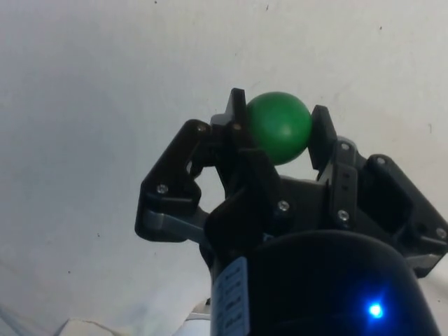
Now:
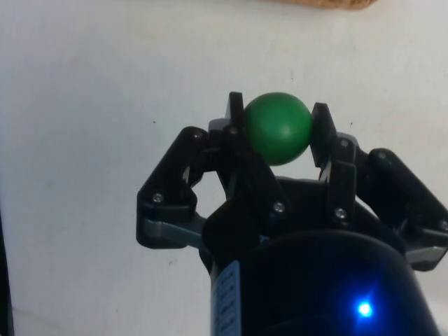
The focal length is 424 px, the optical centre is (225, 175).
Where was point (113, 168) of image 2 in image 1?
[102, 57]
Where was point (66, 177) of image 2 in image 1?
[47, 63]
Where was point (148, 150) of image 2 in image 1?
[145, 37]
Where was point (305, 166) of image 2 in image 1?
[322, 77]
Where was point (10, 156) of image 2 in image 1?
out of view
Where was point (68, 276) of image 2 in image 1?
[44, 188]
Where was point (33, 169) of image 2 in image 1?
[11, 49]
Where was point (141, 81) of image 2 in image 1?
out of view
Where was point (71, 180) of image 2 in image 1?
[54, 68]
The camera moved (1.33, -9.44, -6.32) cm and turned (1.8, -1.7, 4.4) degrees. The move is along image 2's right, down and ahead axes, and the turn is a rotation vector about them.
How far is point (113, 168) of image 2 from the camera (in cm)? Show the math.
Same point in image 1: (102, 57)
Lens distortion: small
Without the rotation = (102, 57) rotated by (-1.8, 1.7, -4.4) degrees = (108, 81)
Parallax in y = 81 - 168 = -87 px
Pixels from centre = 81 - 175 = -94 px
Depth = (focal length * move down - pixels from centre * move ahead) / parallax = (424 * (-9.44) - (-94) * (-6.32)) / (-87) = (-4002.56 - 594.08) / (-87) = -4596.64 / (-87) = 52.8 cm
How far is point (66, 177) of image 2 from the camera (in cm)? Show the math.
Same point in image 1: (47, 63)
Lens distortion: small
Without the rotation = (47, 63) rotated by (-1.8, 1.7, -4.4) degrees = (55, 92)
Parallax in y = 92 - 177 = -85 px
Pixels from centre = 92 - 175 = -83 px
Depth = (focal length * move down - pixels from centre * move ahead) / parallax = (424 * (-9.44) - (-83) * (-6.32)) / (-85) = (-4002.56 - 524.56) / (-85) = -4527.12 / (-85) = 53.3 cm
